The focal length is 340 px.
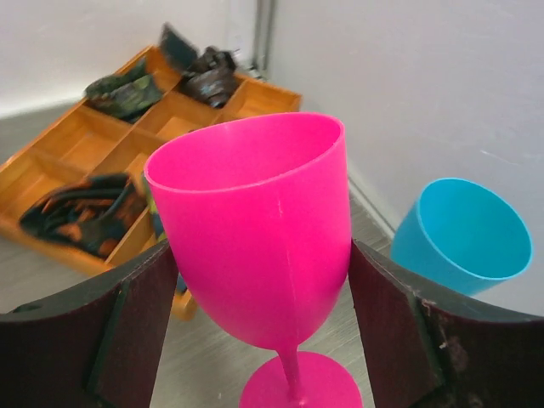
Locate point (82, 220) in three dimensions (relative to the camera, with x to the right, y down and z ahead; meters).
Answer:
(-0.188, 0.013, 0.336)

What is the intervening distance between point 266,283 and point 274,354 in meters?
0.247

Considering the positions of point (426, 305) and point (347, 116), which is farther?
point (347, 116)

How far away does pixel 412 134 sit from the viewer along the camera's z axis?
41.4cm

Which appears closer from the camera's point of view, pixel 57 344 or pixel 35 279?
pixel 57 344

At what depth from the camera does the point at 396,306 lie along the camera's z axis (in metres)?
0.093

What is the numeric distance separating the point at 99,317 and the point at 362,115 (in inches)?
18.20

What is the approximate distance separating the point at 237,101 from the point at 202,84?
2.91 inches

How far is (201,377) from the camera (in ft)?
1.008

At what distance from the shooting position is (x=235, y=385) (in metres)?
0.306

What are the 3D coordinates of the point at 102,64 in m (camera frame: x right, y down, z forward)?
(-0.256, -0.223, 0.512)

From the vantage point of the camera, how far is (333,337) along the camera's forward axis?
342 mm

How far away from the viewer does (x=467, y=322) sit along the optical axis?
61mm

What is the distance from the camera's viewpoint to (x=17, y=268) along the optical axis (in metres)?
0.348

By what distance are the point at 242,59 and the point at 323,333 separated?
51.5 cm

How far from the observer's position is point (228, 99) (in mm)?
456

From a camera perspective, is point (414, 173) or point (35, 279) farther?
point (414, 173)
